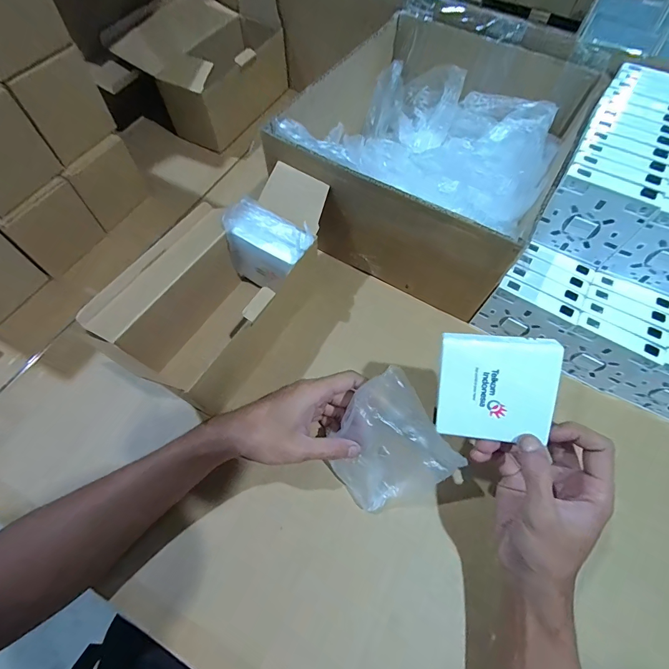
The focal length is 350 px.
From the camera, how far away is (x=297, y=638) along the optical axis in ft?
1.017

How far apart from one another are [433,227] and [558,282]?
0.152 metres

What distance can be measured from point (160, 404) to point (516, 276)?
42.4 cm

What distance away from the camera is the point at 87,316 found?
1.250ft

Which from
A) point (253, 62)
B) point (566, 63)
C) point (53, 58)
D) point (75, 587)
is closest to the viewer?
point (75, 587)

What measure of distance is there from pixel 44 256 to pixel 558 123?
0.705 meters

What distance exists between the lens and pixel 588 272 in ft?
1.300

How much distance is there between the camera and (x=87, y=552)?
28.3 centimetres

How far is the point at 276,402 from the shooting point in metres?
0.319

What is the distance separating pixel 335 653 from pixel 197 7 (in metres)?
0.917

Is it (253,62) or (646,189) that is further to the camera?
(253,62)

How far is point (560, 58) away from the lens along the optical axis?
1.491 ft

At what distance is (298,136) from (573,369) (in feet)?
1.364

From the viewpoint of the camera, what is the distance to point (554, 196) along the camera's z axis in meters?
0.363

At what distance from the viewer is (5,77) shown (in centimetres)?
34.2

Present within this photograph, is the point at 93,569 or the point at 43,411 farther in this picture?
the point at 43,411

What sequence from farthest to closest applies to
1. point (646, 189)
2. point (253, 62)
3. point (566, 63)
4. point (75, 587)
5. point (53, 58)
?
point (253, 62), point (566, 63), point (53, 58), point (646, 189), point (75, 587)

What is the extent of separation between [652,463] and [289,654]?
519 millimetres

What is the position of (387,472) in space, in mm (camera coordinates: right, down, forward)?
(52, 134, 342)

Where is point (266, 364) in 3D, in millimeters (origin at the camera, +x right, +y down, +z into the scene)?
(-81, 36, 425)

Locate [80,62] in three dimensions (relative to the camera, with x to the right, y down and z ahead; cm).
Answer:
(-28.2, -30.2, 39.1)

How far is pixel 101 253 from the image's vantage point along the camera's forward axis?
0.494 m

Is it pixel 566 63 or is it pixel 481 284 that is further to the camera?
pixel 566 63
